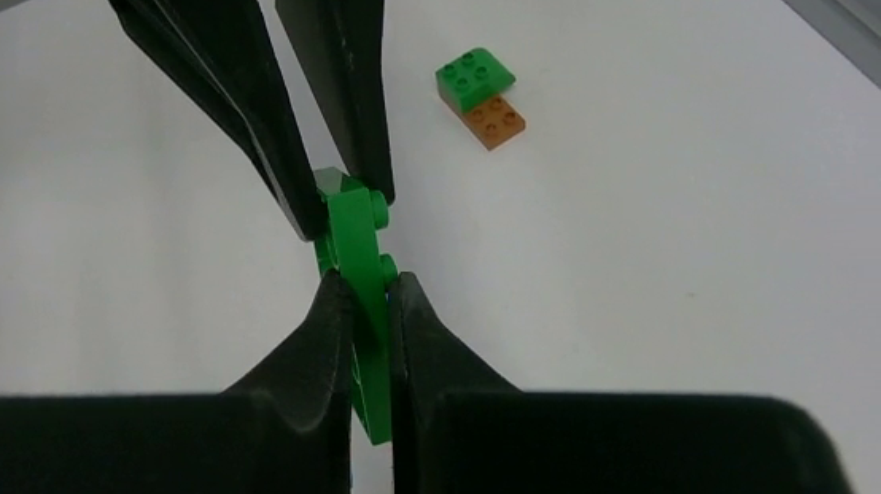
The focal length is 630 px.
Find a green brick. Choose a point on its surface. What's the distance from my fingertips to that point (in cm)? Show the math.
Where the fingertips would meet: at (371, 291), depth ≈ 14.9 cm
Green brick: at (476, 77), depth ≈ 43.2 cm
Forward = object depth - fingertip depth = 43.2 - 14.9 = 28.3 cm
Right of the fingertips ≈ 6.8 cm
Down from the fingertips ≈ -10.4 cm
Distance = sqrt(forward^2 + right^2 + down^2) = sqrt(28.3^2 + 6.8^2 + (-10.4)^2) = 30.9 cm
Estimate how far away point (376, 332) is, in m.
0.136
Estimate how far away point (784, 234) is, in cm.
36.5
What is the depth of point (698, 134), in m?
0.409
